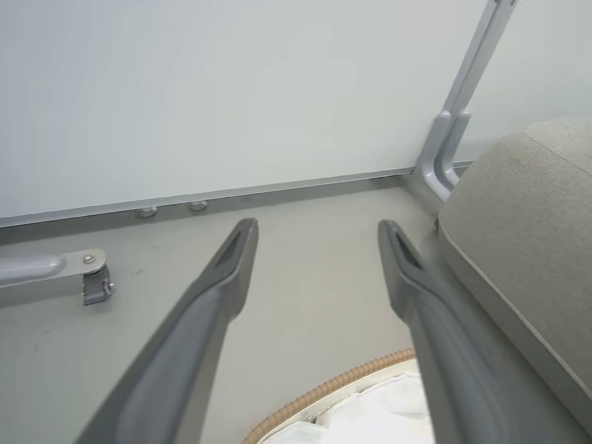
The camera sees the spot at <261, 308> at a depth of 53 cm.
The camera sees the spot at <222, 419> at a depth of 41 cm.
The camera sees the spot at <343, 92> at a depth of 56 cm.
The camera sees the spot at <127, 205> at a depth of 57 cm.
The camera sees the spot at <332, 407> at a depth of 33 cm.
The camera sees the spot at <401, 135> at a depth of 69 cm.
